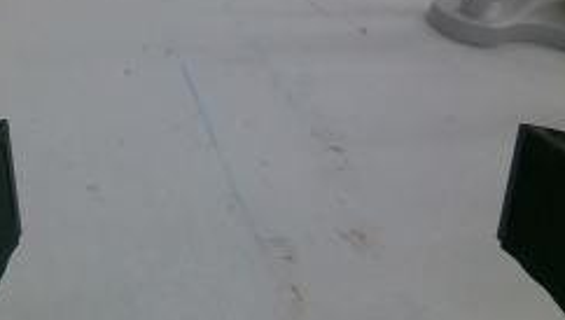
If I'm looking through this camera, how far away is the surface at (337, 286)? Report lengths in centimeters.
20.1 centimeters, roughly.
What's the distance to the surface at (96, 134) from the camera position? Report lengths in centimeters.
Close to 23.0 centimeters.
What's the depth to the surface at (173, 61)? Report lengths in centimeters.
Approximately 29.0 centimeters.
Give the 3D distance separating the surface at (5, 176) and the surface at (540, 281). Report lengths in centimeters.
Around 9.2 centimeters.
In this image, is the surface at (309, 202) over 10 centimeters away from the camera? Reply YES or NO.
YES
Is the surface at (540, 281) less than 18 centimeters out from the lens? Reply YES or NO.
YES
